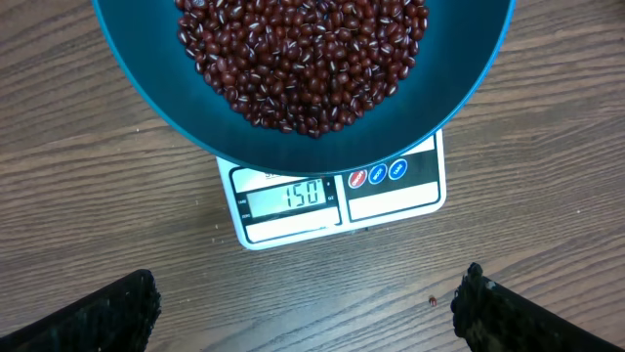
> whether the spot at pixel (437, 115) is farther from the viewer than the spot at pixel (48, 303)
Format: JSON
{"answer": false}
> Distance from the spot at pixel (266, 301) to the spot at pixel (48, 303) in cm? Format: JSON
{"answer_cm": 16.1}
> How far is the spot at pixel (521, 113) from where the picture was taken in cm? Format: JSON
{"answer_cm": 24.2}
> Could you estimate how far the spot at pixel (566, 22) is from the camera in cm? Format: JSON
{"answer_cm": 23.6}
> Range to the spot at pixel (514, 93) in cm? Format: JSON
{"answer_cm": 24.0}
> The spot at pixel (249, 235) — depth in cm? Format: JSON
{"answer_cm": 22.3}
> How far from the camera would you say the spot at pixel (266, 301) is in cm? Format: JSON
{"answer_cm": 24.6}
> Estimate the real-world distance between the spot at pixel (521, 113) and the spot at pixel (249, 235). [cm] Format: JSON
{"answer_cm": 22.5}
